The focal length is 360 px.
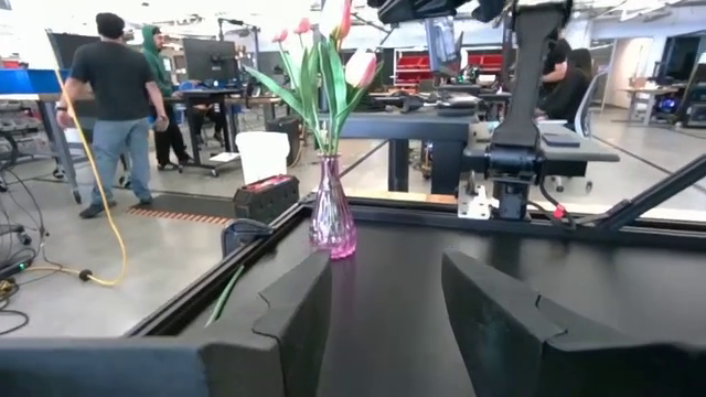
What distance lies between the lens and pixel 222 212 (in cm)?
295.1

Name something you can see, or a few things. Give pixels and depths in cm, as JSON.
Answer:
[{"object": "pink vase", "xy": [332, 222], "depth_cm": 48.9}, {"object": "person", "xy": [116, 100], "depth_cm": 264.5}]

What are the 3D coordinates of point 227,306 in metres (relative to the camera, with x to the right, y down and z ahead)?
(-0.146, 0.119, 0.406)

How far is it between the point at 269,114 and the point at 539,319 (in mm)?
4792

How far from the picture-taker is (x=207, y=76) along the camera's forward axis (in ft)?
12.354

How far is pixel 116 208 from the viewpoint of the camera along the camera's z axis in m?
3.075

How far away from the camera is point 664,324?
0.356m

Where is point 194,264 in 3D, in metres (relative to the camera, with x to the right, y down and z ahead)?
(-0.985, 0.380, 2.168)

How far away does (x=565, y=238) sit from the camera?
1.771 feet

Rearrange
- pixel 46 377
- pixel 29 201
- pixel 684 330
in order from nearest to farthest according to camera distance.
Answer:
pixel 46 377, pixel 684 330, pixel 29 201

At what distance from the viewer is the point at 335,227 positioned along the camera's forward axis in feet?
1.608

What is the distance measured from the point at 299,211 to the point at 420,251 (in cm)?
24.1

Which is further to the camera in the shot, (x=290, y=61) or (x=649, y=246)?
(x=649, y=246)

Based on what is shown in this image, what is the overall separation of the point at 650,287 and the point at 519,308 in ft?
1.569

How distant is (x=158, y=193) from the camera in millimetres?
3447

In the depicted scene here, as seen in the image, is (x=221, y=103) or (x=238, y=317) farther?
(x=221, y=103)

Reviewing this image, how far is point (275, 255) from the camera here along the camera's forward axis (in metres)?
0.516

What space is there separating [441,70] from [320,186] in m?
0.639
